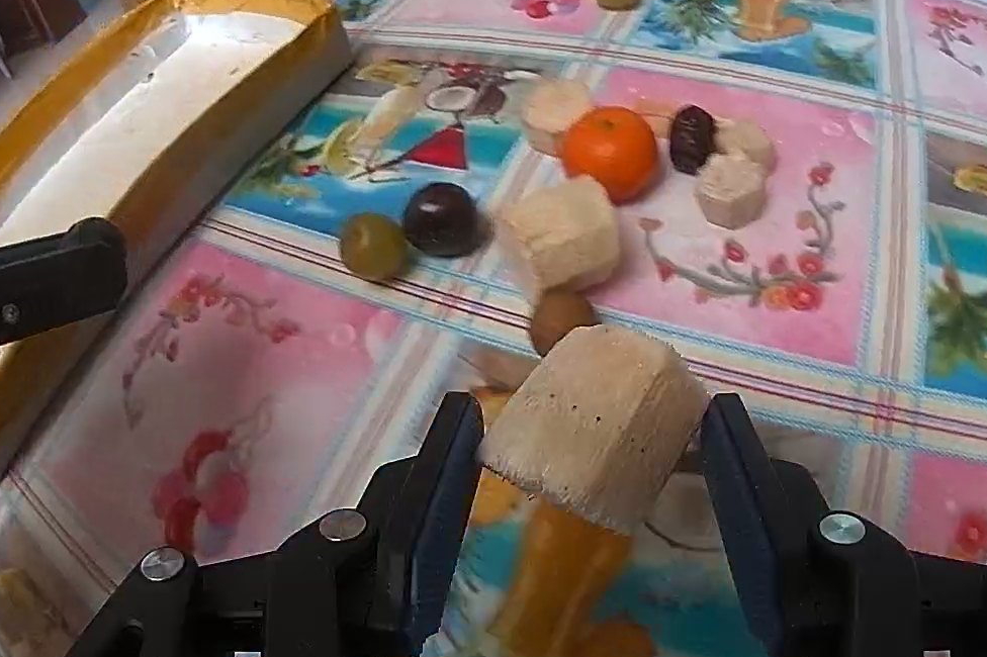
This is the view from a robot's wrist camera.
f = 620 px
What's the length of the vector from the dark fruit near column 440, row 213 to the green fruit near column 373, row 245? ~2.5 cm
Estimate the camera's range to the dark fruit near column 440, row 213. ~20.6 cm
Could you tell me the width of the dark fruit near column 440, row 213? ~2.7 cm
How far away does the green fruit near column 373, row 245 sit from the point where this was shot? ~19.9 cm
